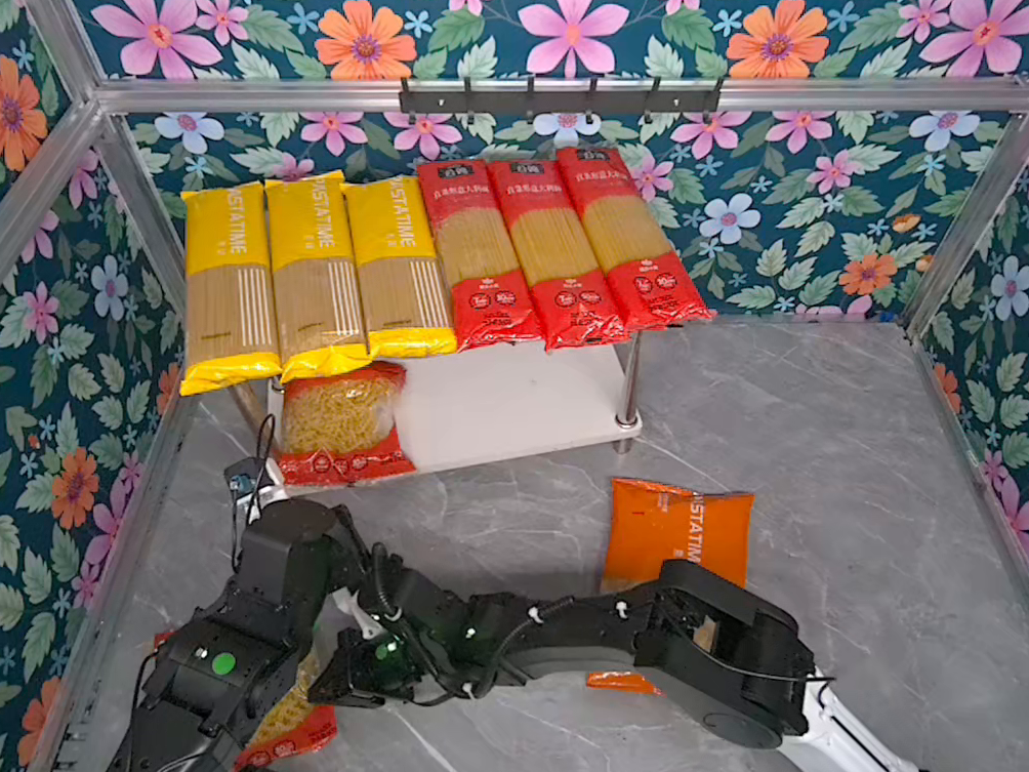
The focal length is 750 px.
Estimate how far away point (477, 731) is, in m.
0.84
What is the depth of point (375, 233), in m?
0.81
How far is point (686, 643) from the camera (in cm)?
54.4
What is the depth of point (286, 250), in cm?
80.1
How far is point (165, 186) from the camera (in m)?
1.08
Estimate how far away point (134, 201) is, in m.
1.06
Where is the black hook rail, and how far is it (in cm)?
(466, 103), 93.6 cm
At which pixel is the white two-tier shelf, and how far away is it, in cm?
(461, 410), 102.4 cm
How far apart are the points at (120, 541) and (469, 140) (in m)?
0.73
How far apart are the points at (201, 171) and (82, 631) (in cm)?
63.4
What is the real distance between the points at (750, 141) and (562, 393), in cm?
42.8
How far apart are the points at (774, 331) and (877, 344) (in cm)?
16.5
